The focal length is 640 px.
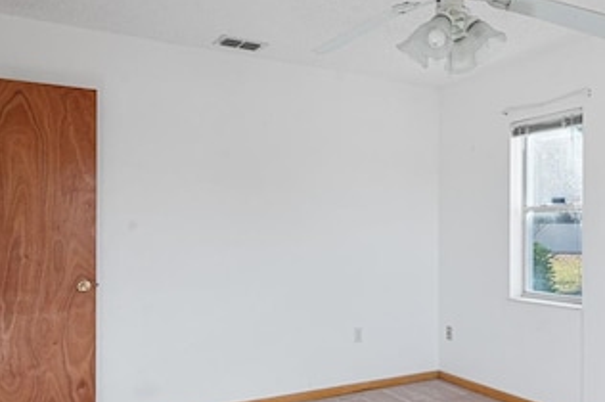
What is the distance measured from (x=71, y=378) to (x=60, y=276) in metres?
0.58

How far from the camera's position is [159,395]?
4312mm

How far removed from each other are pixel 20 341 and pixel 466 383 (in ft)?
10.1

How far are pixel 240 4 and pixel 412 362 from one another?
3.09m

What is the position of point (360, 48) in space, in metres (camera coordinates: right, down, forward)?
(0.41, -1.02, 4.35)

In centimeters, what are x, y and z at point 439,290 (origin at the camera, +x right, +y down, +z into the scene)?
(117, 76, 533)

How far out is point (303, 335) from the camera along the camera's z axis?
188 inches

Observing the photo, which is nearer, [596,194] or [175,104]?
[596,194]

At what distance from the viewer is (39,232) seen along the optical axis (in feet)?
12.9

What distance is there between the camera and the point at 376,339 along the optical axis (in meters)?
5.05

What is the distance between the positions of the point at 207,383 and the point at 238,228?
1.06 metres

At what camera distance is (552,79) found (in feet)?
13.6

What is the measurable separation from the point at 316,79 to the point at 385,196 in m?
1.06

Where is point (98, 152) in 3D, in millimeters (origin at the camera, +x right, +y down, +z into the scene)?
(-1217, -296, 4241)

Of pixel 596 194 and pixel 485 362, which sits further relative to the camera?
pixel 485 362

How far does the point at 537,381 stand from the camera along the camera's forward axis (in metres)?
4.19

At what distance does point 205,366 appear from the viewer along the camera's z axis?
445 centimetres

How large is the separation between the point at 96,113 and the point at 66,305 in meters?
1.13

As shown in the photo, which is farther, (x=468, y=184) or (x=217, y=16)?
(x=468, y=184)

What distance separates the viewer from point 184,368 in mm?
4393

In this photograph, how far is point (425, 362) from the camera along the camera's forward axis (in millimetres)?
5228
